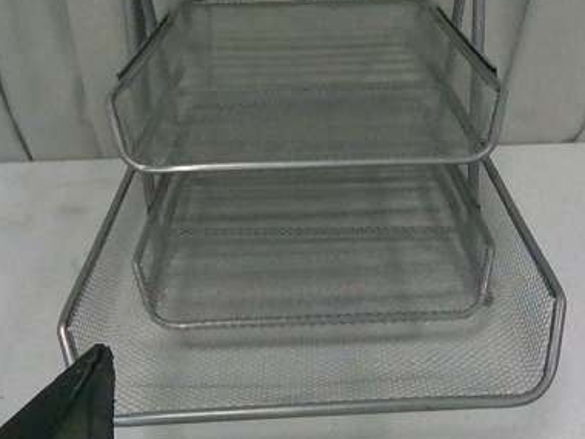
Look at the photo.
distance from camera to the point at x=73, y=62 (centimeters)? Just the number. 66.5
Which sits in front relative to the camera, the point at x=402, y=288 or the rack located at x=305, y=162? rack located at x=305, y=162
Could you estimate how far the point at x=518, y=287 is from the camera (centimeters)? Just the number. 35.6
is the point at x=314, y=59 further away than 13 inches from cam yes
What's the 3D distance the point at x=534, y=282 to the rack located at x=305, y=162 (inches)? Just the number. 5.9
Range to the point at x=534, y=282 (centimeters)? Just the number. 34.0
